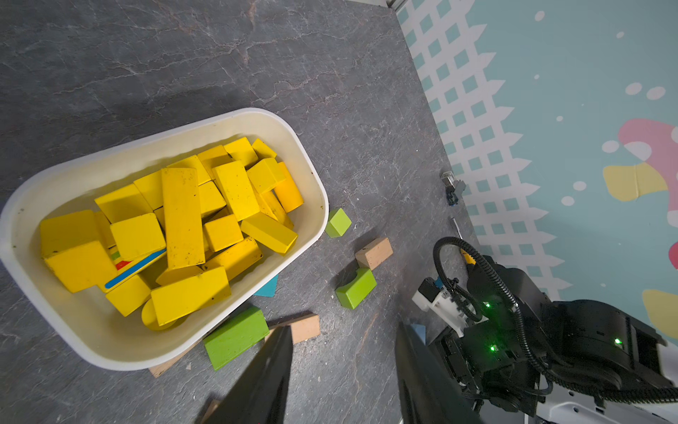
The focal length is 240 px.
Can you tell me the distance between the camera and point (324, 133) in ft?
1.315

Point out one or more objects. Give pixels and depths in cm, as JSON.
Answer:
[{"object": "tub", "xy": [110, 349], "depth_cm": 17.9}, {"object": "yellow blocks", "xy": [182, 217], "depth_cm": 22.9}, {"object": "striped block", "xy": [136, 266], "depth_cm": 21.5}]

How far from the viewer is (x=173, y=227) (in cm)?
22.4

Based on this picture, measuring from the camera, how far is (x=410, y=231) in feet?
1.600

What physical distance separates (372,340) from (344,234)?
0.545 feet

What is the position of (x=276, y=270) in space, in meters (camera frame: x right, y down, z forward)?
(-0.069, 0.064, 0.251)

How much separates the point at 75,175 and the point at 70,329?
106 mm

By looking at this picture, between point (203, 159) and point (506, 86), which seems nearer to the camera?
point (203, 159)

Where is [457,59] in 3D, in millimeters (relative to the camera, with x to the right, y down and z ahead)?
(283, -336, 579)

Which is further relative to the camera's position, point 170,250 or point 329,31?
point 329,31

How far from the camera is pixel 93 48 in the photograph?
245 millimetres

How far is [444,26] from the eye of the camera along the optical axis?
0.573 metres

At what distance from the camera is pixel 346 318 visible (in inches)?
14.29

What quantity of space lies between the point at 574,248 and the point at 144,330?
0.786 m

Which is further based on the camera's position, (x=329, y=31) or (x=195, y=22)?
(x=329, y=31)

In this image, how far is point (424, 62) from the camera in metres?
0.634

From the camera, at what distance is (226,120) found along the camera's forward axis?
0.824ft

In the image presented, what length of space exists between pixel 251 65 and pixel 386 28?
384mm
